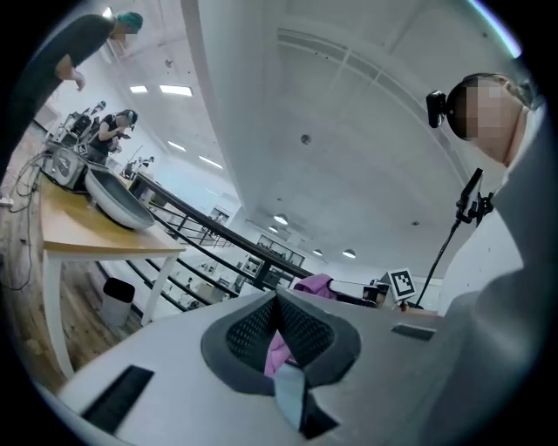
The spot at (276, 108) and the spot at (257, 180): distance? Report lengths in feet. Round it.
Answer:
8 ft
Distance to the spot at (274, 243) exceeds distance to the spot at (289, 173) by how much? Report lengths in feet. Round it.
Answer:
14 ft
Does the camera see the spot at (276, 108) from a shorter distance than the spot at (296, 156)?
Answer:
yes
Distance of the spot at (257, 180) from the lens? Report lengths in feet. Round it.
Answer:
14 ft
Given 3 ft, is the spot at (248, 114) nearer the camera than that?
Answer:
no
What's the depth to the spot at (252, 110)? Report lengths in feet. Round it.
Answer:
6 ft
